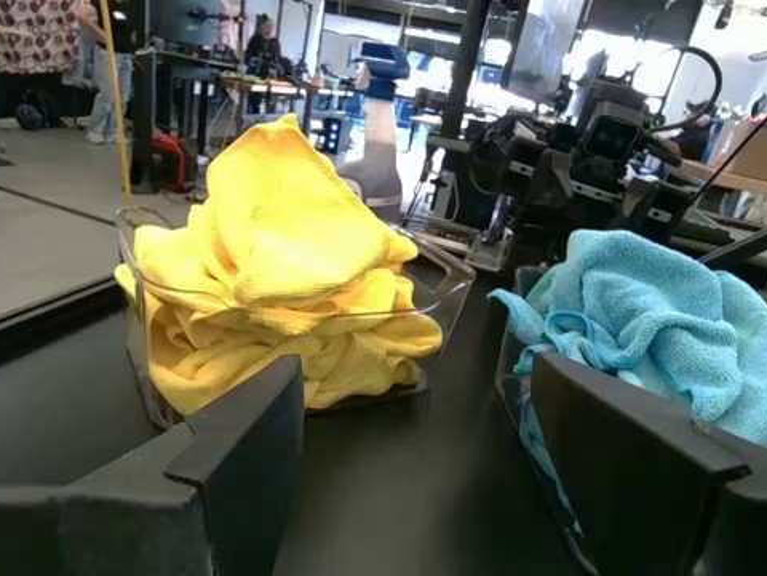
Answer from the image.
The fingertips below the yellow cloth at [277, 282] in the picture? yes
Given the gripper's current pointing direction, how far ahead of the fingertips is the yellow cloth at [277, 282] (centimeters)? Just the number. 18.3
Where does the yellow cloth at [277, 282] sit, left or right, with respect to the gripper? left
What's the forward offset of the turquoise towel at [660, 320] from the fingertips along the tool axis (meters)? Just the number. 0.165
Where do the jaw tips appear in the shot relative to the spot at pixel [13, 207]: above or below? below
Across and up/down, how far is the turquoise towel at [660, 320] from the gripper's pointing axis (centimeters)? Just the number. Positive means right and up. (15.0, -5.5)
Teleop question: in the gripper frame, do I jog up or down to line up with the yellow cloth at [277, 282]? down
